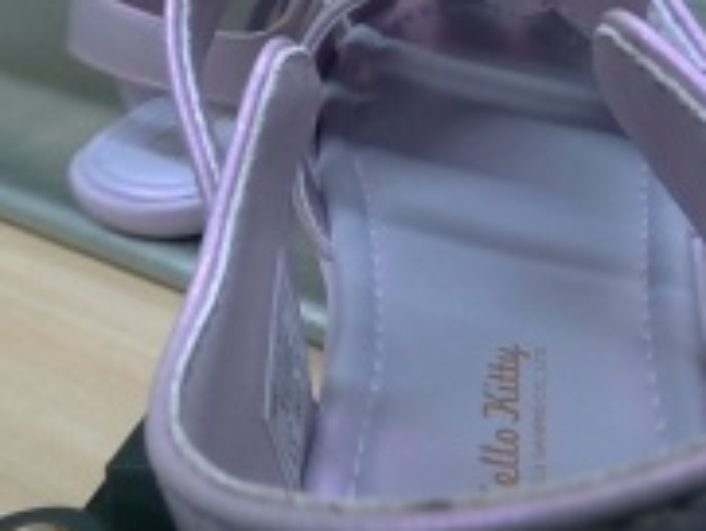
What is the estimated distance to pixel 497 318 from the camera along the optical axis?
0.390 ft

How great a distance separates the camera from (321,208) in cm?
14.7

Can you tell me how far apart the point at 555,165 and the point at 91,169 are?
145mm

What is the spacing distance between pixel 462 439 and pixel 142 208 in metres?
0.154

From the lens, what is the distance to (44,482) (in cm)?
19.5

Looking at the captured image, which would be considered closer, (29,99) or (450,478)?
(450,478)

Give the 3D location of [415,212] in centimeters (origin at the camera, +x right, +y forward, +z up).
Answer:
(1.1, 14.2, 0.9)

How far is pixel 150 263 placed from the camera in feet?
0.786

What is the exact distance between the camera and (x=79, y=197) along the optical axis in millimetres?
244

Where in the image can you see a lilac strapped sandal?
(528, 372)

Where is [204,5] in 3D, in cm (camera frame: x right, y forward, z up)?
(-2.1, 12.8, 3.7)

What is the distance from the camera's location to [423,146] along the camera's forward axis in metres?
0.157

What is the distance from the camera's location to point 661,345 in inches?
4.30

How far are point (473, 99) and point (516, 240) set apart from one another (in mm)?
39

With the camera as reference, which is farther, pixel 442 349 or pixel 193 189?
pixel 193 189

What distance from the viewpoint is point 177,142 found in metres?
0.255

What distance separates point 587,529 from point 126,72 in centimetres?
19.5

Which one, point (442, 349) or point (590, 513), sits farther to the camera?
point (442, 349)
